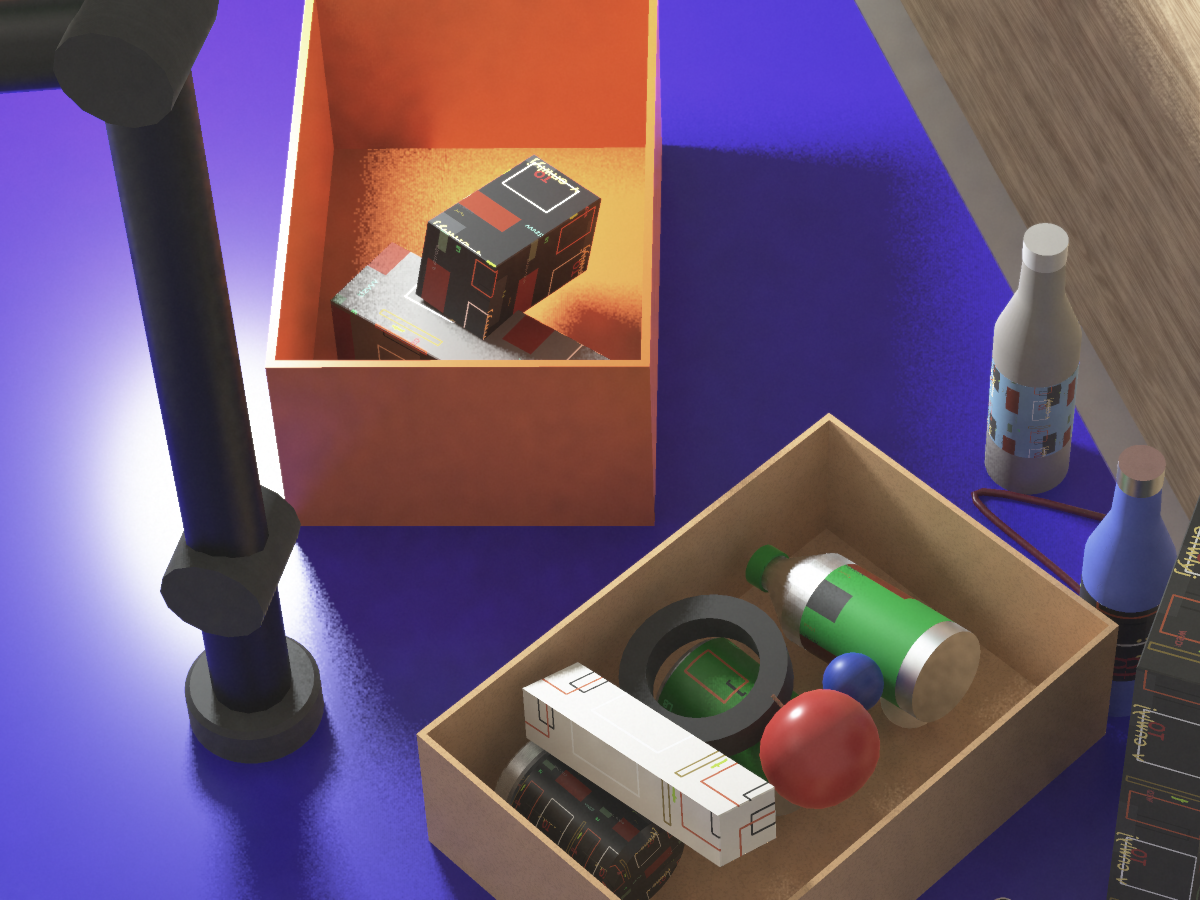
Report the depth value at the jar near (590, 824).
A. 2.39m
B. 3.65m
A. 2.39m
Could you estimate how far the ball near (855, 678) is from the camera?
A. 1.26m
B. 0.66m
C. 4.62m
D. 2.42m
D. 2.42m
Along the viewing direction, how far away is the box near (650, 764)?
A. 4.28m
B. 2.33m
B. 2.33m
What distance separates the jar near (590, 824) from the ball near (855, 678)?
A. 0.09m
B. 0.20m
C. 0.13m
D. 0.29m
B. 0.20m
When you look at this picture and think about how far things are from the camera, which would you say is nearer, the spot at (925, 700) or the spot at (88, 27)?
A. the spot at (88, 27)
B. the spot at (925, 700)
A. the spot at (88, 27)
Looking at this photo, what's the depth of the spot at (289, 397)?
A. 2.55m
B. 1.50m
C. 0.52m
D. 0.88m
A. 2.55m
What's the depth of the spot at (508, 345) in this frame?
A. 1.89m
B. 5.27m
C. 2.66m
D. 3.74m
C. 2.66m
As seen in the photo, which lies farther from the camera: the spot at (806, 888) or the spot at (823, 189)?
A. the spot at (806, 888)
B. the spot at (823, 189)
B. the spot at (823, 189)
